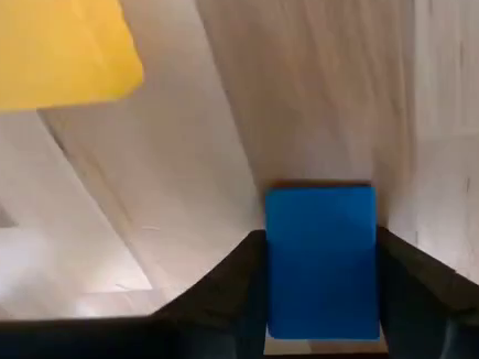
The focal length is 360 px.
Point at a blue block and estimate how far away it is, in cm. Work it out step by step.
Location: (320, 219)
Edges: (321, 189), (324, 339)
Size in the image = √((324 - 321)² + (339 - 189)²) = 150 px
Real size ≈ 4.0 cm
Depth = focal length × real size / size in the image = 360 × 4.0 / 150 = 9.6 cm
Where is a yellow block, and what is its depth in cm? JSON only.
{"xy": [32, 43], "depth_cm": 7.6}
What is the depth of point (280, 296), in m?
0.095
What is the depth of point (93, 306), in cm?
14.9
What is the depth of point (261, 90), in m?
0.085
